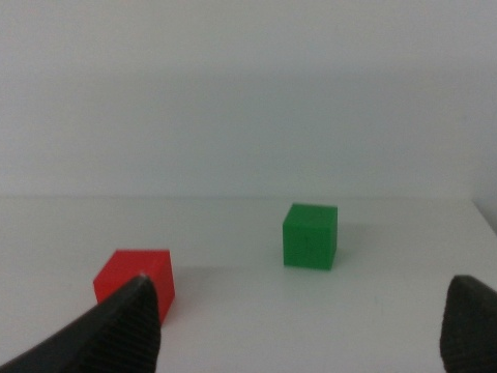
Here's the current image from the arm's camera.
**Question:** Sweeping the gripper from the image's right edge toward its left edge, which object does it meet first, the red cube at (140, 262) or the green cube at (311, 235)?
**Answer:** the green cube

**Question:** Reading the objects left to right like words in a sentence, does the green cube at (311, 235) come before or after the red cube at (140, 262)?
**Answer:** after

